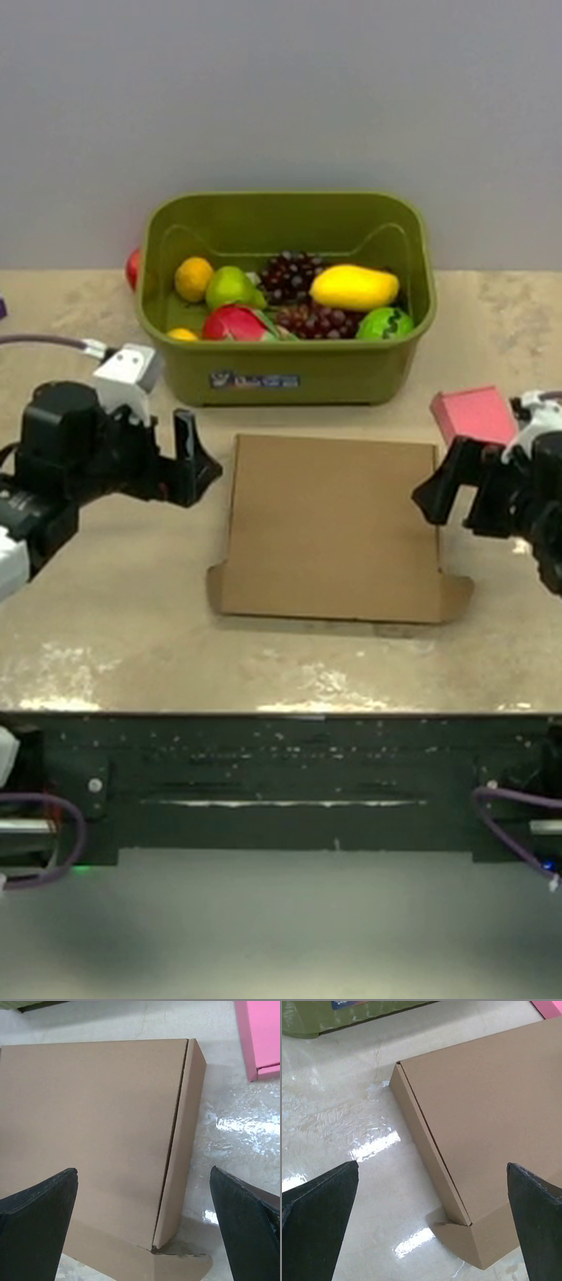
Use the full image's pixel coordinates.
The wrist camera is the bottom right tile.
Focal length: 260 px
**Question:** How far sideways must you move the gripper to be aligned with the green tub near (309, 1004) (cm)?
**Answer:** left by 11.4 centimetres

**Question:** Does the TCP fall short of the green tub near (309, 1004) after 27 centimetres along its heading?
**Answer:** nope

